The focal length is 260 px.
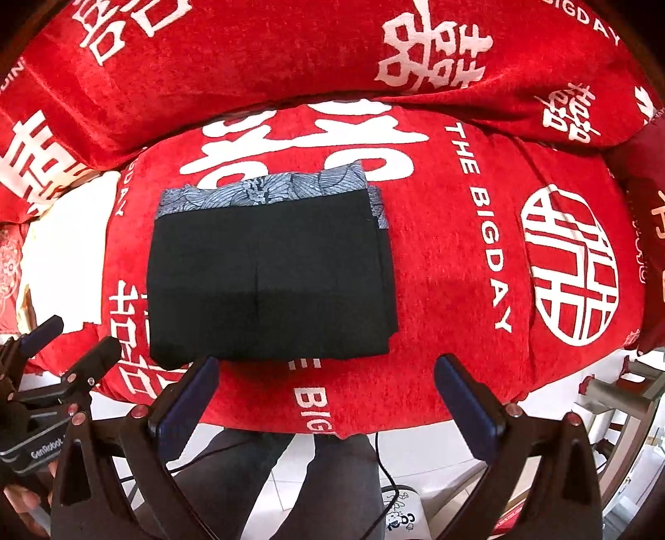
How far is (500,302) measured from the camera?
11.45 inches

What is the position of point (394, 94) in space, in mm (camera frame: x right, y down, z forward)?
(110, -302, 320)

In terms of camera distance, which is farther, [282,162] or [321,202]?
[282,162]

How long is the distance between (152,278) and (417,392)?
0.343 metres

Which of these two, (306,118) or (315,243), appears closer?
(315,243)

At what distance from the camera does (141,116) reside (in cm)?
27.1

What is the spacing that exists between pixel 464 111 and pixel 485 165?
10.2 cm

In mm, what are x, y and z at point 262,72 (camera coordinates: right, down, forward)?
(-86, -286, 253)

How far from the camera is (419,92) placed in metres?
0.304

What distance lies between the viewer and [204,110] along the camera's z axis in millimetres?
308

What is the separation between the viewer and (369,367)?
293mm

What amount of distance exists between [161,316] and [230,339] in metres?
0.082

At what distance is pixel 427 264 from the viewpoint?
0.969ft

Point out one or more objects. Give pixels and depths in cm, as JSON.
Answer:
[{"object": "grey patterned waistband", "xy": [267, 191], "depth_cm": 25.0}]

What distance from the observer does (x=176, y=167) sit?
34.4cm

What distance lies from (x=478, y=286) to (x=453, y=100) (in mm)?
284

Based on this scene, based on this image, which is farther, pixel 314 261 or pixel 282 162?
pixel 282 162

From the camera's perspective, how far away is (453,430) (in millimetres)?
753
